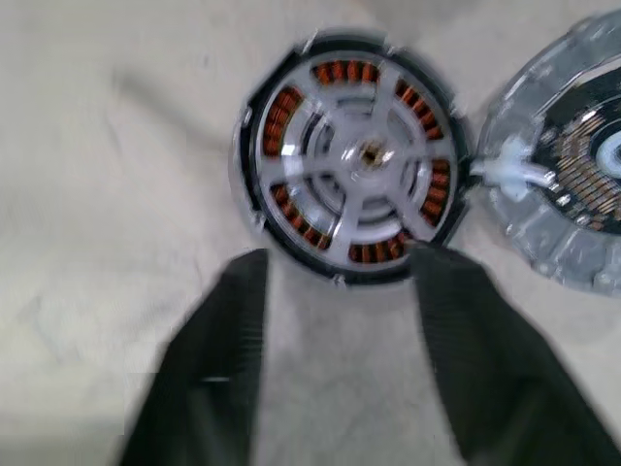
**Distance from camera to the housing at pixel (349, 165): does it exceed 8cm? True or false?**
True

**What's the distance from my viewpoint to point (91, 289), in centimetres? Tell me briefly.**
About 14.1cm.

**closest to cam between point (381, 36) and point (119, 289)? Answer in a sentence.**
Point (119, 289) is closer.

**What's the distance to point (121, 188) from the camera position, in centimetres? Tell me briefly.**
Roughly 14.7cm.

